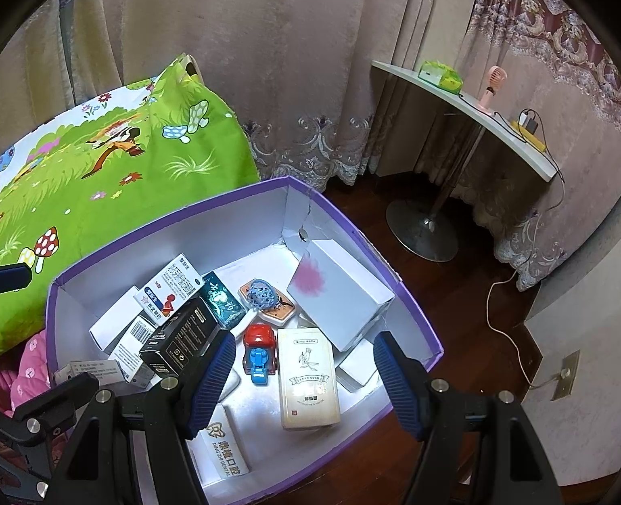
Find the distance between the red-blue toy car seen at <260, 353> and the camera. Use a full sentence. The range from the camera to the red-blue toy car seen at <260, 353> is 23.2 cm.
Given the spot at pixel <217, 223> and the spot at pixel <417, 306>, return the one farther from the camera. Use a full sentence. In terms of distance to the camera, between the spot at pixel <217, 223> and the spot at pixel <417, 306> the larger belongs to the spot at pixel <217, 223>.
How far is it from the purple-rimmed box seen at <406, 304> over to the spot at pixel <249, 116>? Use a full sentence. A straight line from the purple-rimmed box seen at <406, 304> to the spot at pixel <249, 116> would be 73.5 cm long.
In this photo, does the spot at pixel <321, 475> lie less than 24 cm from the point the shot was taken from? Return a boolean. false
